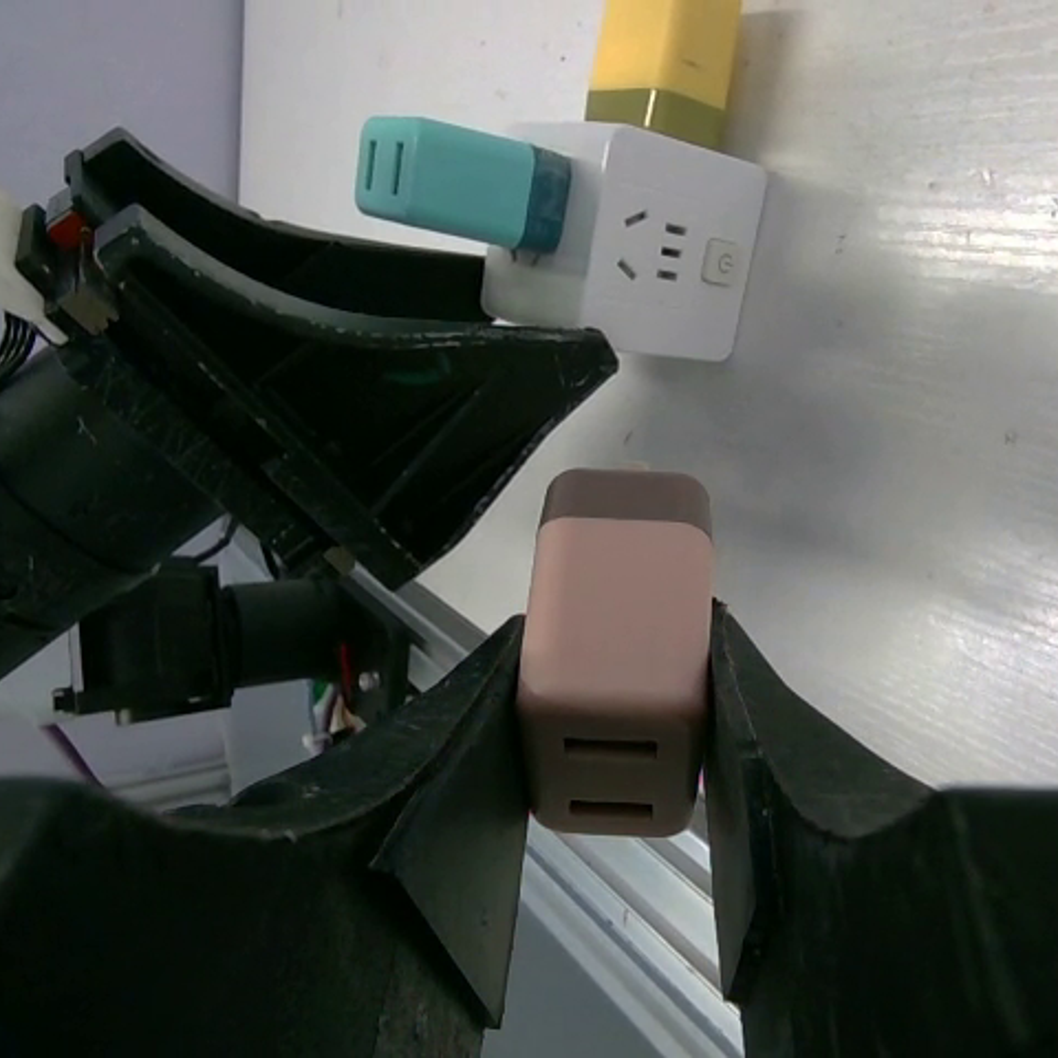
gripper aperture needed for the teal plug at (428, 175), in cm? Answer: 2.5 centimetres.
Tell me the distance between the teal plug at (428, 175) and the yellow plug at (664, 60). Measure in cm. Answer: 7.9 centimetres.
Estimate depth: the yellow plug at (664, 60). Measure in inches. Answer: 9.6 inches.
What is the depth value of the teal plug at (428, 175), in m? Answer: 0.214 metres.
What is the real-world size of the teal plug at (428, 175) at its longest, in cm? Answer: 5.4 centimetres.
